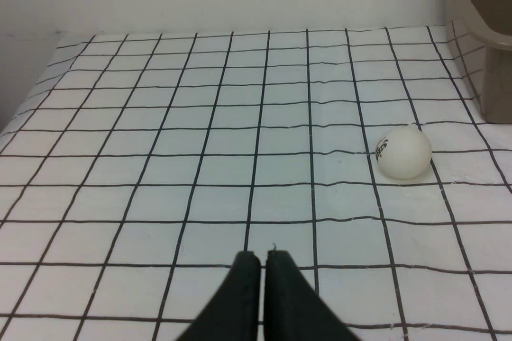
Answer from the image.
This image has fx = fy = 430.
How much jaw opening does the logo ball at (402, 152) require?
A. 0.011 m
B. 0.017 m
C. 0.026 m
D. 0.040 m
D
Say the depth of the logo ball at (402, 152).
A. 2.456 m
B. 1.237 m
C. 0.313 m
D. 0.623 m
C
